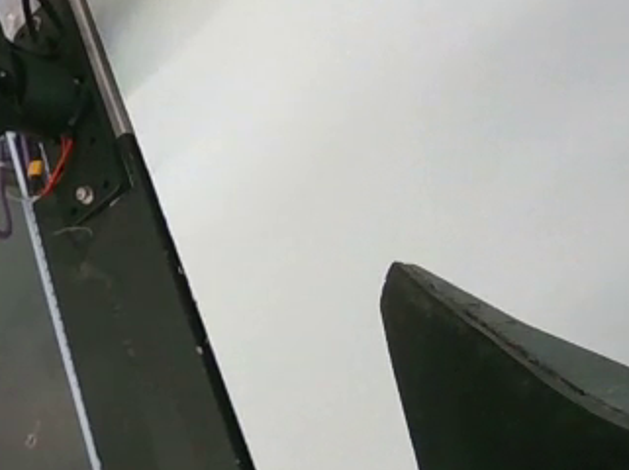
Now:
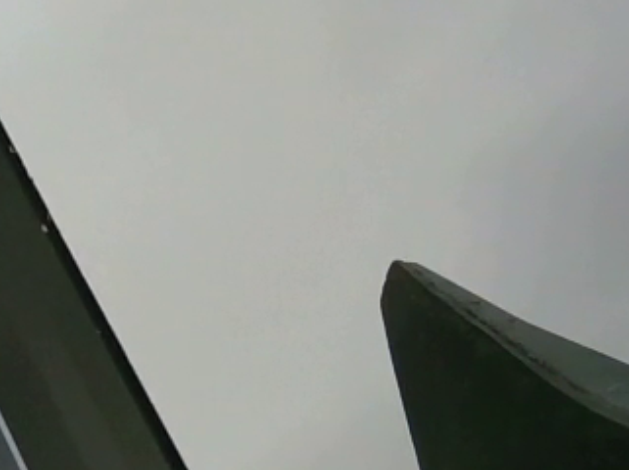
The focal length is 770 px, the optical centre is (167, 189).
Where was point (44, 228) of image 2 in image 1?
[199, 349]
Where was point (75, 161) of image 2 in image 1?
[244, 294]
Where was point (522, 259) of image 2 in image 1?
out of view
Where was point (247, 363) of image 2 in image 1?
out of view
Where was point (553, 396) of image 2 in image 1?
on the gripper
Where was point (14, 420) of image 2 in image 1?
out of view
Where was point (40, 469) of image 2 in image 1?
out of view
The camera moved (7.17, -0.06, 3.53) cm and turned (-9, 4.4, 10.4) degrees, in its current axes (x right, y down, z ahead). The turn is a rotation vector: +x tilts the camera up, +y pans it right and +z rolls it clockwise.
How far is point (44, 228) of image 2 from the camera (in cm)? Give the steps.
Match in image 1: (199, 349)
Lens distortion: small
With the camera's turn undone = (199, 349) rotated by (9, -4.4, -10.4) degrees = (157, 223)
Disparity in x = 157 - 44 = 113 px
Pixels from centre = 157 - 167 = -10 px
Depth = (focal length * move right - pixels from centre * move ahead) / disparity = (770 * 7.17 - (-10) * 3.53) / 113 = (5520.9 - (-35.3)) / 113 = 5556.2 / 113 = 49.2 cm
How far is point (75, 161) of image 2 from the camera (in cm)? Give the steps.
Match in image 1: (244, 294)
Lens distortion: small
With the camera's turn undone = (244, 294) rotated by (9, -4.4, -10.4) degrees = (191, 163)
Disparity in x = 191 - 75 = 116 px
Pixels from centre = 191 - 167 = 24 px
Depth = (focal length * move right - pixels from centre * move ahead) / disparity = (770 * 7.17 - 24 * 3.53) / 116 = (5520.9 - 84.72) / 116 = 5436.18 / 116 = 46.9 cm
